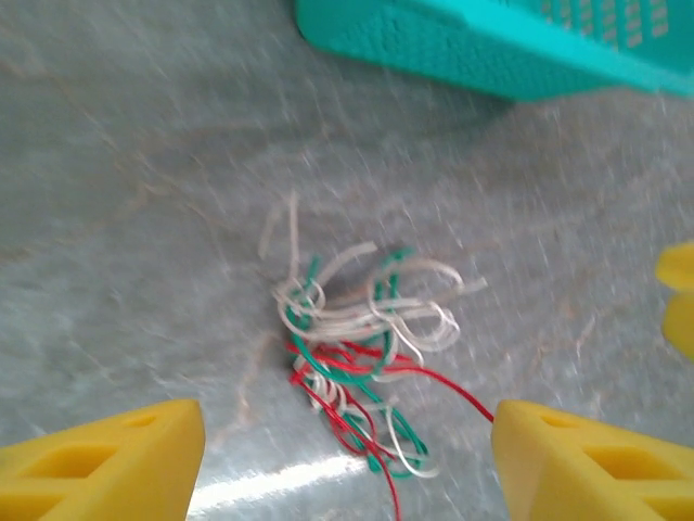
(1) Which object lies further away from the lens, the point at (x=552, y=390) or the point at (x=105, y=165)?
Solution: It's the point at (x=552, y=390).
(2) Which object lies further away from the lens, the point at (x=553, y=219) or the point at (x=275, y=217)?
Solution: It's the point at (x=553, y=219).
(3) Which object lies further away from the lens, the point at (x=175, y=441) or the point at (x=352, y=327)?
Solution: It's the point at (x=352, y=327).
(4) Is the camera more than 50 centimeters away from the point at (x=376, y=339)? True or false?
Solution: false
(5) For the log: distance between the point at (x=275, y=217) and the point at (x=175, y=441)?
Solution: Best guess: 16.0 centimeters.
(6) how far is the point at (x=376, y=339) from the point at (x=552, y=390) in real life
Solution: Roughly 17.2 centimeters.
